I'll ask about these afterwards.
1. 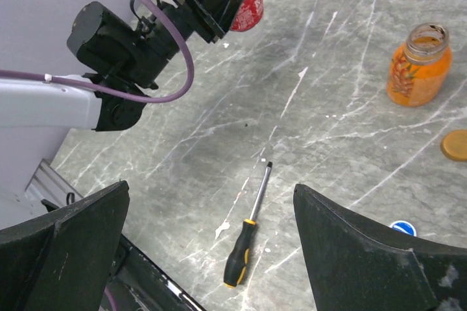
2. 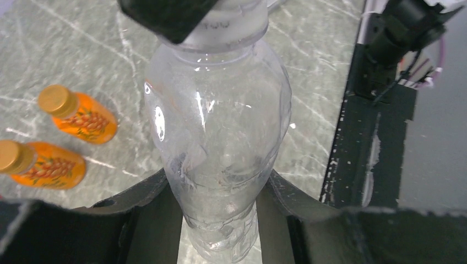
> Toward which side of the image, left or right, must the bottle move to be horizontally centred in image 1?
left
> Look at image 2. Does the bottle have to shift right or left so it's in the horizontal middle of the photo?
right
